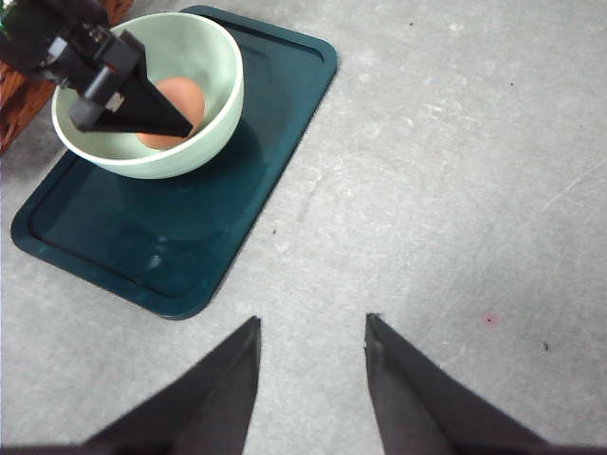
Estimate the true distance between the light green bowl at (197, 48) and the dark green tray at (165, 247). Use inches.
6.1

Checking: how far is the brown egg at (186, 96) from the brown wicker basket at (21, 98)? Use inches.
5.5

